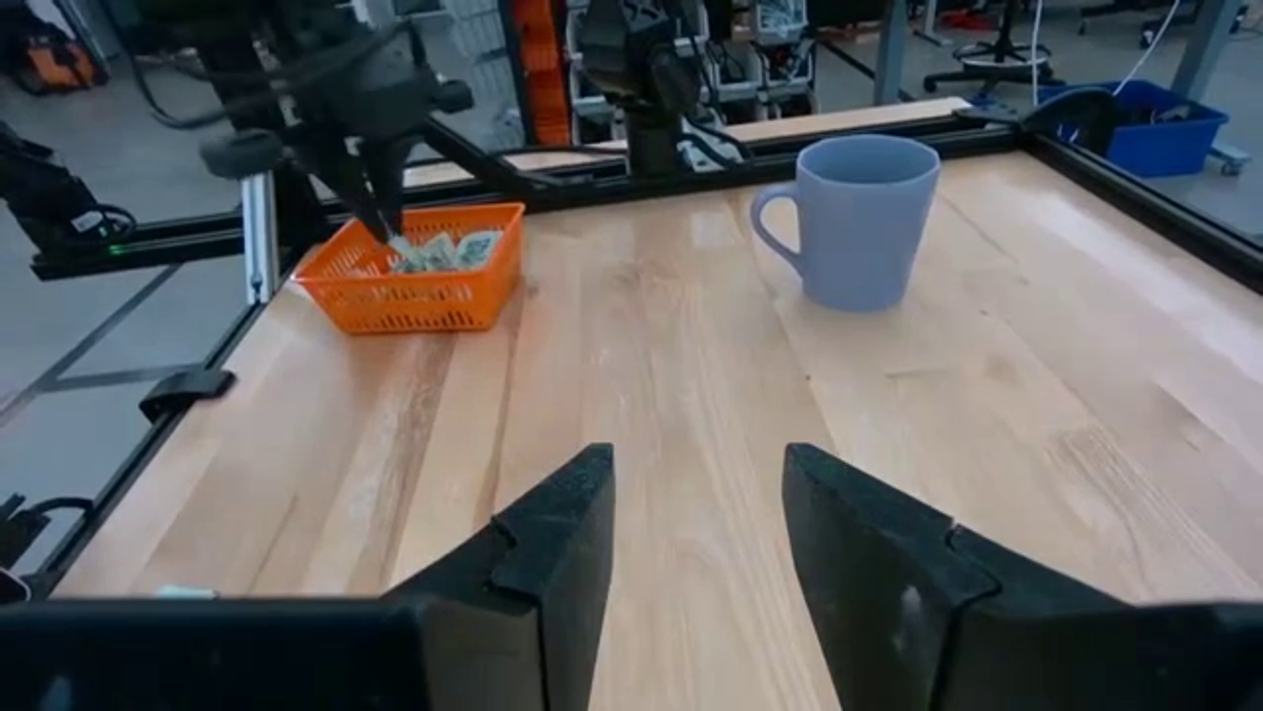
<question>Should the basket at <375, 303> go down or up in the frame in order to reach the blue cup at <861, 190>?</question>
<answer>up</answer>
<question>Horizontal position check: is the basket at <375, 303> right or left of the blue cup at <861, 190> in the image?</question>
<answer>left</answer>
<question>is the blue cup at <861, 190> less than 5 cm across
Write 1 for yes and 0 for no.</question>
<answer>0</answer>
